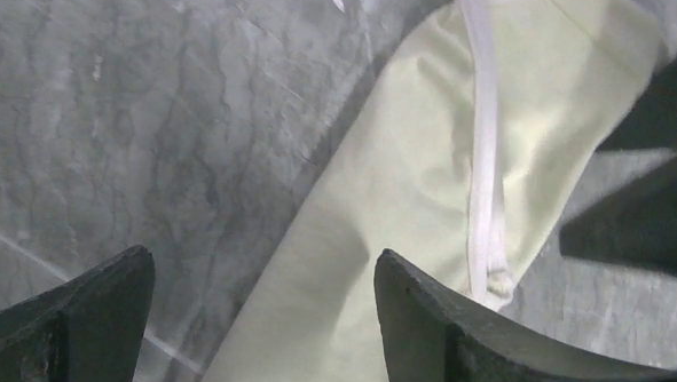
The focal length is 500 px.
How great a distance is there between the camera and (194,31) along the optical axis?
0.152 meters

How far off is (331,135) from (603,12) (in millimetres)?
119

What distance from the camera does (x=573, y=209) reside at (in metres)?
0.230

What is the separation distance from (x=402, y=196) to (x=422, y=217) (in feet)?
0.035

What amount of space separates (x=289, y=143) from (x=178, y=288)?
0.198 feet

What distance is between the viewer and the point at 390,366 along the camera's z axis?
0.419 ft

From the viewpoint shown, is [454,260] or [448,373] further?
[454,260]

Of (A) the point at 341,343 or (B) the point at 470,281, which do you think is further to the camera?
(B) the point at 470,281

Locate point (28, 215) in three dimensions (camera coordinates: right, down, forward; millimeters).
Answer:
(-89, 7, 132)

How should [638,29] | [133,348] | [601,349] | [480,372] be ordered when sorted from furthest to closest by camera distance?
[601,349] → [638,29] → [133,348] → [480,372]

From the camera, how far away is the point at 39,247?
0.133 m

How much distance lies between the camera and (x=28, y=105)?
13.1 centimetres

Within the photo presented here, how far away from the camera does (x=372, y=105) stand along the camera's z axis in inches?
6.84

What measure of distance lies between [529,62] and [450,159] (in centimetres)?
5.3

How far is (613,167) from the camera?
0.790 ft

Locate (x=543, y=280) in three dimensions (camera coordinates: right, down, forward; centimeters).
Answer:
(8.7, 3.9, 22.4)

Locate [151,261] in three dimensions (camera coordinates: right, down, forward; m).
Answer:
(-0.055, 0.021, 0.141)

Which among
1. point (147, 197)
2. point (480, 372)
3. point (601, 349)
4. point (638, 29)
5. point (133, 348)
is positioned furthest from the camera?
point (601, 349)

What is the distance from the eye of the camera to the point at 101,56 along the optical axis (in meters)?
0.139

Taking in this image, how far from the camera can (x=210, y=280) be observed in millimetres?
157

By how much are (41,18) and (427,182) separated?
0.132 meters

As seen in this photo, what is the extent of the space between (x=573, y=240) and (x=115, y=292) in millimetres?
136

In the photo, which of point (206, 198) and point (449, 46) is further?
point (449, 46)
